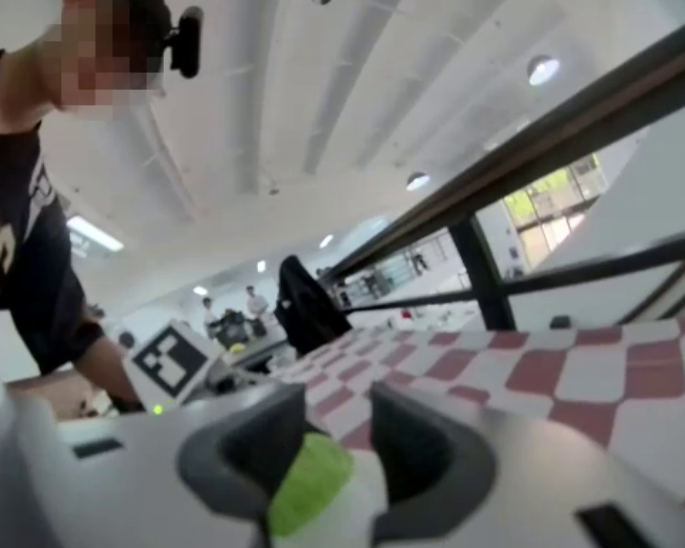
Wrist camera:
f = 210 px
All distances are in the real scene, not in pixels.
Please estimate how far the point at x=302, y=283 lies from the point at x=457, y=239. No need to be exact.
about 66 centimetres
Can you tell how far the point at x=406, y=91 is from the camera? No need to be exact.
about 370 centimetres
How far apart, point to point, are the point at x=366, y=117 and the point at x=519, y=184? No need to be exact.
about 498 centimetres
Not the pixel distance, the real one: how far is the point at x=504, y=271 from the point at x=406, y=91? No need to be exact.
about 692 centimetres
